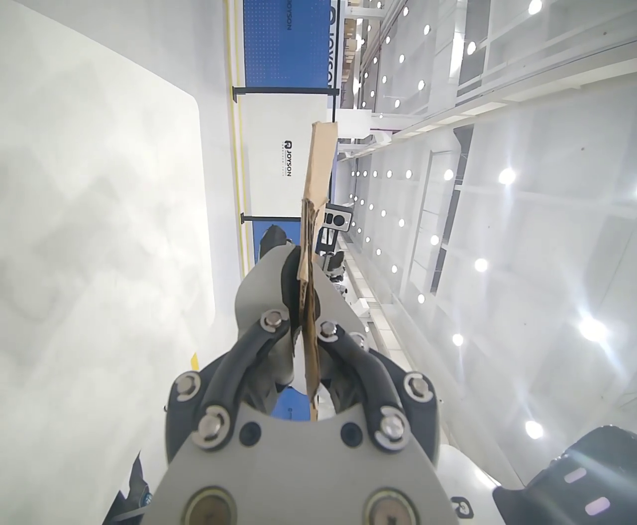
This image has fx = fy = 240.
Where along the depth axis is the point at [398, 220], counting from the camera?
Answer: Close to 7.16 metres.
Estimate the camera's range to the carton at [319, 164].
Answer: The camera is 0.12 metres from the carton at [319, 164].
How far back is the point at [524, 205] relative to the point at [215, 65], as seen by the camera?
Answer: Roughly 1.62 metres farther from the camera.
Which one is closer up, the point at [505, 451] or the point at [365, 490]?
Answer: The point at [365, 490], by the look of it.
